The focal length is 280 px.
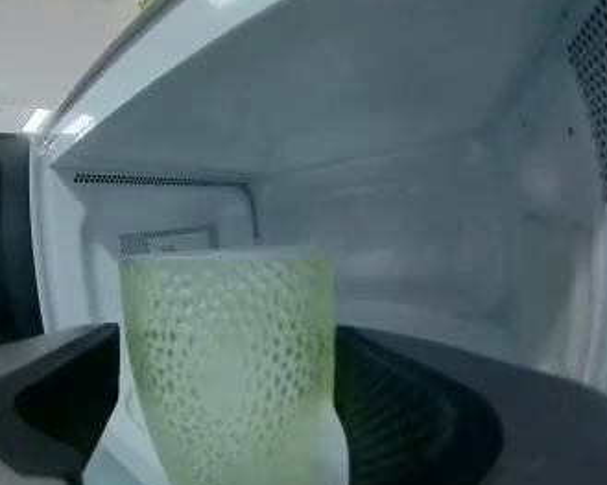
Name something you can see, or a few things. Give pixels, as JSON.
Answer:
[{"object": "pale green dimpled cup", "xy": [226, 395]}]

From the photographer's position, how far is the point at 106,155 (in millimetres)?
150

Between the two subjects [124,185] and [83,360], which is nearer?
[83,360]

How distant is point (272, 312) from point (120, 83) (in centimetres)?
11.0

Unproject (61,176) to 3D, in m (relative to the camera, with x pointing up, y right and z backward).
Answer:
(0.042, -0.168, -0.143)

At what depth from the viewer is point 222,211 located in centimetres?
32.5

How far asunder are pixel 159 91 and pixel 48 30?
318.2cm

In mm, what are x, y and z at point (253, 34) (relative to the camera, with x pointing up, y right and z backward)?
(61, -12, -67)

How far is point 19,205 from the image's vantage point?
0.411 ft

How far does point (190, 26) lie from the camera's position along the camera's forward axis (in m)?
0.07

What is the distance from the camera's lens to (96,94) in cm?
9.8

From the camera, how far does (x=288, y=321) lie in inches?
2.86

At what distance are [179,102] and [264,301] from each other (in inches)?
3.68

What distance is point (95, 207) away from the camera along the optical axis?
0.564ft

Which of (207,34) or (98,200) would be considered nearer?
(207,34)

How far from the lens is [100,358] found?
6.4cm

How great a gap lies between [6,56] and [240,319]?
3.04 metres

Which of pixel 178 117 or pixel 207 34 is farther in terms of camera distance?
pixel 178 117
